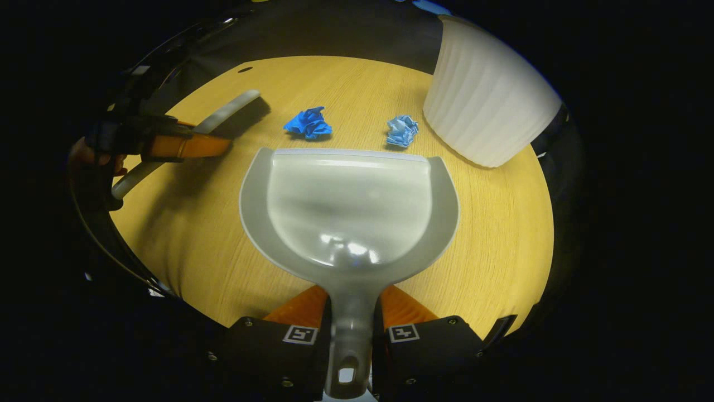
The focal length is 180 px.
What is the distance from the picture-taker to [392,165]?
191mm

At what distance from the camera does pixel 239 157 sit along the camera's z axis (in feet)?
0.635

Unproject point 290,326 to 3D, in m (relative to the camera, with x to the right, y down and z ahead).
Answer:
(-0.035, 0.071, 0.067)

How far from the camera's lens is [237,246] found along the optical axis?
0.156 meters

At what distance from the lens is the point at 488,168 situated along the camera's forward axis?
0.239 m

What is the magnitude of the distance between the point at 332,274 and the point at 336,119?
22.8 centimetres

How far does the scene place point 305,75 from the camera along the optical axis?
0.282 metres

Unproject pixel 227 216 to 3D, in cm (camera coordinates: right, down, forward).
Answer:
(-15.0, 1.4, 16.5)

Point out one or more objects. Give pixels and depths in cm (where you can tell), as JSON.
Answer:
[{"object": "dark blue paper wad", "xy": [307, 123], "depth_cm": 19.5}, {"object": "broom", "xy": [223, 114]}, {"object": "pale blue wad", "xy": [401, 130], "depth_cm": 20.8}, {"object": "white ribbed garbage bin", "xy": [488, 106], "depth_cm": 13.6}, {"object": "grey dustpan", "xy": [348, 206], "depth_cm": 17.6}]

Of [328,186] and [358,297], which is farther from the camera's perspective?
[328,186]

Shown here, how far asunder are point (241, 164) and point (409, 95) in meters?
0.331

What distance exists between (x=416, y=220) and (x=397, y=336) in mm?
131

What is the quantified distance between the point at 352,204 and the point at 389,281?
0.297 ft

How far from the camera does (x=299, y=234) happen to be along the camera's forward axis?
163mm

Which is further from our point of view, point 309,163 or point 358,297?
point 309,163

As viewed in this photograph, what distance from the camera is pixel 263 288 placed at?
144 mm

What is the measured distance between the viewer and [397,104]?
263 millimetres
